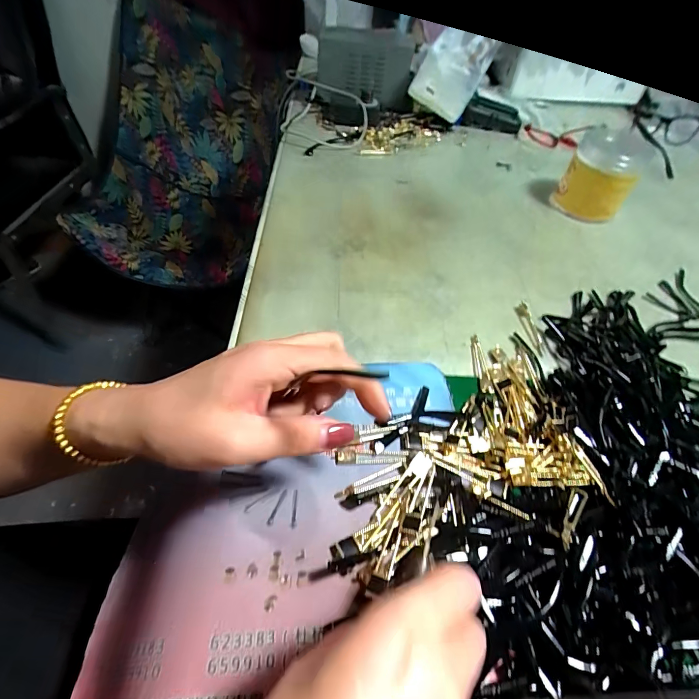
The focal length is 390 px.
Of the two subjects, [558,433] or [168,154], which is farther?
[168,154]

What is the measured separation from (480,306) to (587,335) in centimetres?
10.4

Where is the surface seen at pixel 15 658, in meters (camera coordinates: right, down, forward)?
(-0.226, 0.209, 0.261)

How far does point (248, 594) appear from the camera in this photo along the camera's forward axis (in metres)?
0.221

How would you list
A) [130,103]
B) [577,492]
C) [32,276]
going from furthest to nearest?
[32,276], [130,103], [577,492]

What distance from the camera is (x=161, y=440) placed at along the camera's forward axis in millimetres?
191

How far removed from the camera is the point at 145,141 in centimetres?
110.1

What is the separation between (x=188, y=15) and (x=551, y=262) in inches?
45.89

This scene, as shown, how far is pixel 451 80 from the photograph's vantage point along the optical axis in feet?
2.232

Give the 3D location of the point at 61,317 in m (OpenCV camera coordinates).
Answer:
(-0.939, -0.105, 1.257)

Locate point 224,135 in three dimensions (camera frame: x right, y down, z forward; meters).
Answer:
(-0.370, -0.636, 1.147)

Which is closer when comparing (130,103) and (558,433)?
(558,433)

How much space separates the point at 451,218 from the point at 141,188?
101.5 centimetres

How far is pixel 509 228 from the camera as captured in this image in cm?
50.0

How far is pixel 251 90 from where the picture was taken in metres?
1.055

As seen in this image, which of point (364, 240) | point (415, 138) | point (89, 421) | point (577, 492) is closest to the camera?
point (89, 421)

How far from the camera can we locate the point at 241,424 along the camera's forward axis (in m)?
0.193

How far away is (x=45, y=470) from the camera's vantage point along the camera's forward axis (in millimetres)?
246

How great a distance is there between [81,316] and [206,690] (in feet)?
4.416

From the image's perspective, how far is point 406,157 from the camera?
24.46 inches

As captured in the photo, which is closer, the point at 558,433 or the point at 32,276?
the point at 558,433

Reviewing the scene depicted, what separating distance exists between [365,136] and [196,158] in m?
0.760

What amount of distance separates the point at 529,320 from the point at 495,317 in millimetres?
34
